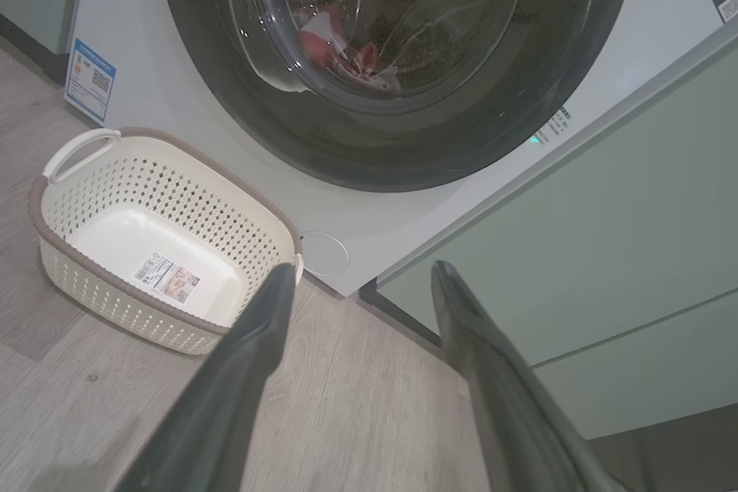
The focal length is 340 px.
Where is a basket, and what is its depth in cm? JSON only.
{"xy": [167, 241], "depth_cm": 57.6}
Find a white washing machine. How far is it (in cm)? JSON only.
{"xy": [384, 101], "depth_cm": 48.8}
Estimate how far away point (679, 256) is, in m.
0.558
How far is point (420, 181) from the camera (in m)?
0.482
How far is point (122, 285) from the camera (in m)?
0.358
